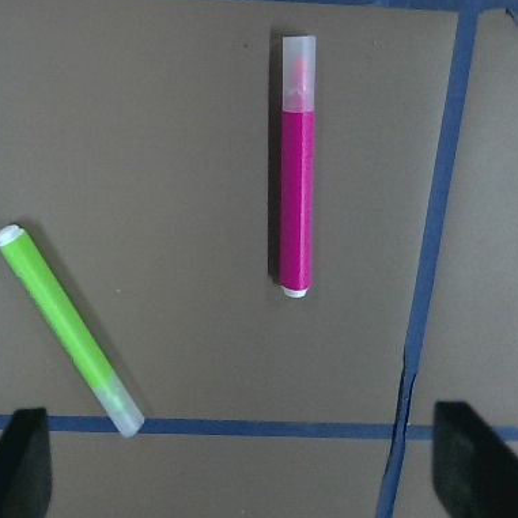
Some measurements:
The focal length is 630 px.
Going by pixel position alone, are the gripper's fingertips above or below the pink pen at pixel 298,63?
Below
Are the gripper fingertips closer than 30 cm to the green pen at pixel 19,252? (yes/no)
Yes
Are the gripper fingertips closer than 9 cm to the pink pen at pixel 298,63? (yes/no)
No
